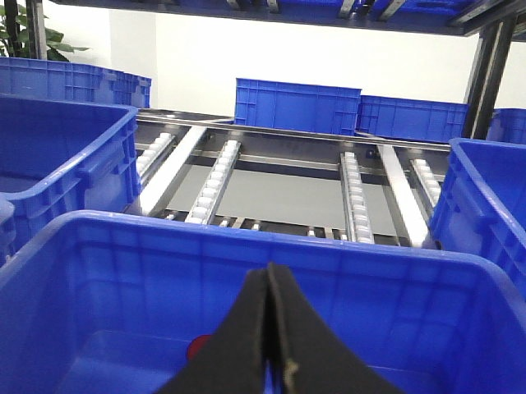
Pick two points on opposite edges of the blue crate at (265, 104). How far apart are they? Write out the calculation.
True size ≈ 37.7 cm
Edges: (236, 101), (357, 112)
Size in the image = √((357 − 236)² + (112 − 101)²) = 121 px
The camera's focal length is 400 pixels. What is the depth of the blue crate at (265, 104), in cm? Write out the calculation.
Depth = focal length × true size ÷ size in the image = 400 × 37.7 ÷ 121 = 124.6 cm
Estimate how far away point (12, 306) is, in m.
0.324
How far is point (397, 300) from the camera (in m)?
0.397
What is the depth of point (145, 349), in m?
0.447
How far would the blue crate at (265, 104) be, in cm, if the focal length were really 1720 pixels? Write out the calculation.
Depth = focal length × true size ÷ size in the image = 1720 × 37.7 ÷ 121 = 535.9 cm
